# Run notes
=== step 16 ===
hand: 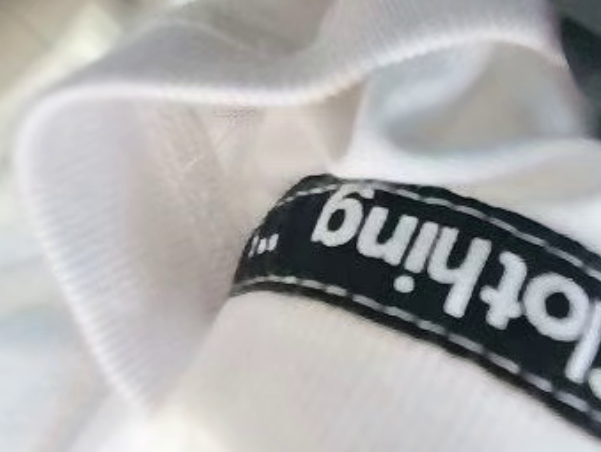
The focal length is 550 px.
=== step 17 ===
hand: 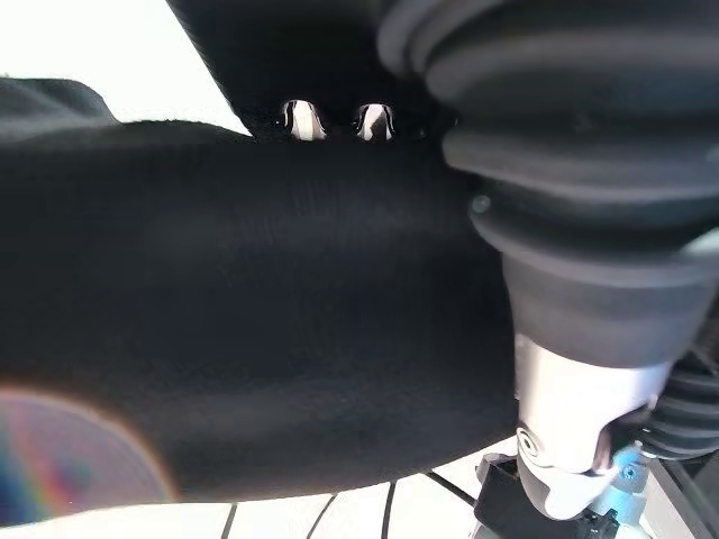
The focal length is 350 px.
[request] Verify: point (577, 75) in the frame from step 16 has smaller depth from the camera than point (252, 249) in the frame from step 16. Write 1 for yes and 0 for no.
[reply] 1
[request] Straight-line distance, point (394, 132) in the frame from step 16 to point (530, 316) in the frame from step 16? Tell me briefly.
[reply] Around 28 mm.
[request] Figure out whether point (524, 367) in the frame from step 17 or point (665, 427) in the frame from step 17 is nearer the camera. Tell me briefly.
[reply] Point (524, 367) in the frame from step 17 is closer to the camera.
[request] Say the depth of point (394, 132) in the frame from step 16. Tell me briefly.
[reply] The depth is 69 mm.
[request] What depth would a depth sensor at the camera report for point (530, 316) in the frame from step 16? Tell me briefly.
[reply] 63 mm, roughly.
